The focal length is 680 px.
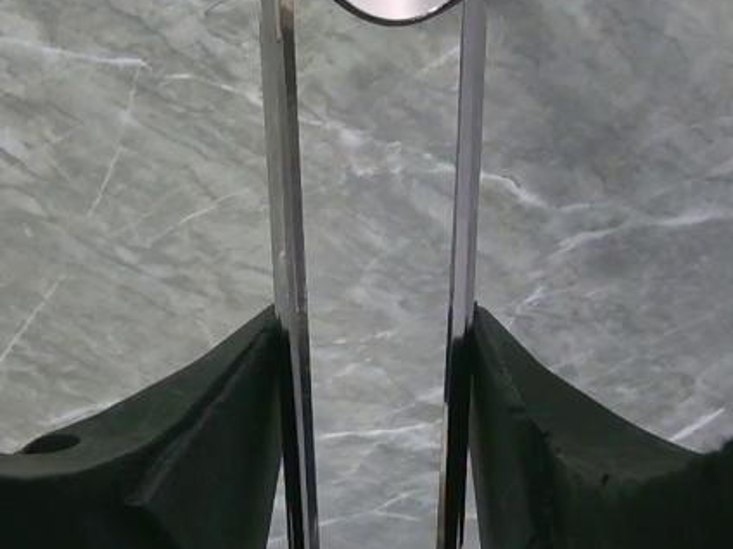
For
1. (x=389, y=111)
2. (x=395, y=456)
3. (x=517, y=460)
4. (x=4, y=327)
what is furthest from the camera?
(x=395, y=456)

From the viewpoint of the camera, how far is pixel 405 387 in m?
0.319

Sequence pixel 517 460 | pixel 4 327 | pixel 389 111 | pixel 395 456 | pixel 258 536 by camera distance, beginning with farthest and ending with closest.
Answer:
1. pixel 395 456
2. pixel 4 327
3. pixel 389 111
4. pixel 258 536
5. pixel 517 460

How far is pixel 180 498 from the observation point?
0.078 m

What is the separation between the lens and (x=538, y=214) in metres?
0.257

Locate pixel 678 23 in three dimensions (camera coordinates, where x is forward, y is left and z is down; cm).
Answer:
(20.9, -10.1, -8.1)

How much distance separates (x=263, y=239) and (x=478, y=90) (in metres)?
0.100

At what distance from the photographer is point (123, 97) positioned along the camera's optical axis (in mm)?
227

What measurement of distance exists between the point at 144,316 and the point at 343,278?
86mm

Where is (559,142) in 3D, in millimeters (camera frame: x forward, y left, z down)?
(237, -69, -47)

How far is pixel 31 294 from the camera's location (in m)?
0.282

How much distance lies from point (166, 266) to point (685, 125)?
202mm

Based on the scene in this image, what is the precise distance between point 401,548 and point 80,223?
0.267m

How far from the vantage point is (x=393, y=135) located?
0.236 metres

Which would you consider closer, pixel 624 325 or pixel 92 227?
pixel 92 227

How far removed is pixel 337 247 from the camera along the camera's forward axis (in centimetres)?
26.7

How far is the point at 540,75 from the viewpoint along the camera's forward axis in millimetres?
221

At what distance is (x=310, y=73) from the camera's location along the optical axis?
22.1 cm

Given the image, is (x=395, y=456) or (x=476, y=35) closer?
(x=476, y=35)

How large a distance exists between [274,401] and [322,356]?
0.585ft

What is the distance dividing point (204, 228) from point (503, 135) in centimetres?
11.7

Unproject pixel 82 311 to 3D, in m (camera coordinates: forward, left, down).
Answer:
(0.288, 0.118, 0.015)

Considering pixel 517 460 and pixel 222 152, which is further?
pixel 222 152
